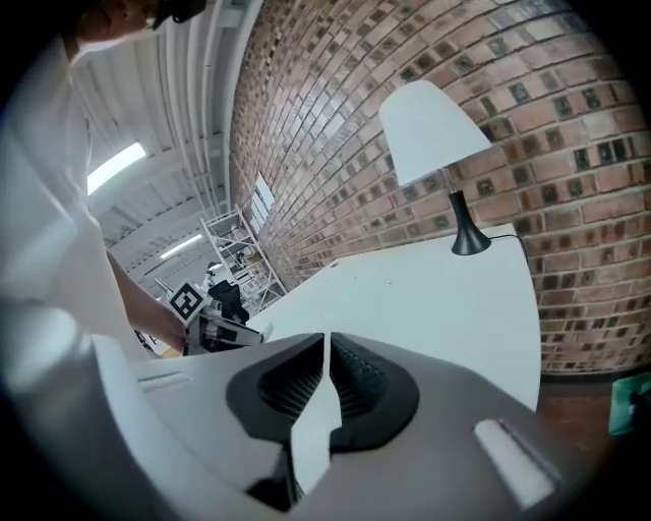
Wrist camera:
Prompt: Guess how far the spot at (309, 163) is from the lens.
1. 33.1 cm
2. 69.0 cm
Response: 2. 69.0 cm

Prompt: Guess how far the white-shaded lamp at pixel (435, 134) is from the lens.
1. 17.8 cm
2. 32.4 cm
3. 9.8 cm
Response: 1. 17.8 cm

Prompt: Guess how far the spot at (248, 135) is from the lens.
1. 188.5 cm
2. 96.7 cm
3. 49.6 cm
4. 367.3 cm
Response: 2. 96.7 cm

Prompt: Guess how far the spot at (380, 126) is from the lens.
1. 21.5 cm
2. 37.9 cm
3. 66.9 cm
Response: 2. 37.9 cm

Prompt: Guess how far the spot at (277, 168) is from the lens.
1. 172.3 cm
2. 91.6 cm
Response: 2. 91.6 cm

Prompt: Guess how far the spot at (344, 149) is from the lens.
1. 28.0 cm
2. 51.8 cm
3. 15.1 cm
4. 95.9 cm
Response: 2. 51.8 cm

